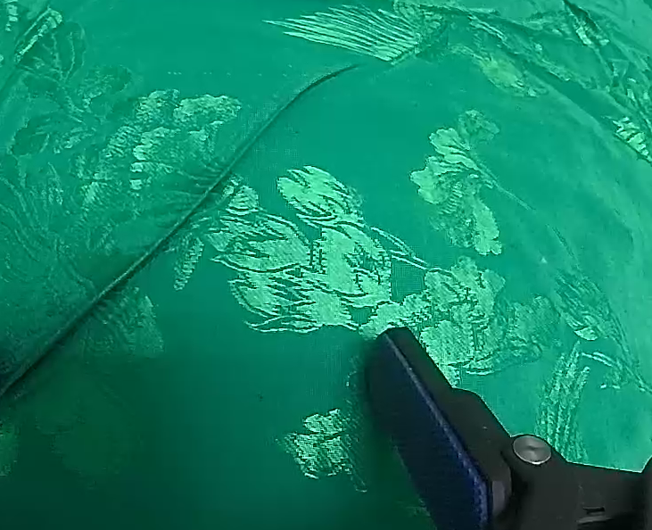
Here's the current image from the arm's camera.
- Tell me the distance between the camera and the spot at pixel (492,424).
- It's about 9.2 centimeters away.
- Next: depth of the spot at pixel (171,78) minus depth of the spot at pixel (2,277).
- Roughly 4.4 centimeters farther from the camera.
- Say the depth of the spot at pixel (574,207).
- Estimated at 16.8 centimeters.
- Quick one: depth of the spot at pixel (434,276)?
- The camera is 14.4 centimeters from the spot at pixel (434,276).
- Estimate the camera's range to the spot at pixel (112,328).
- The depth is 11.7 centimeters.
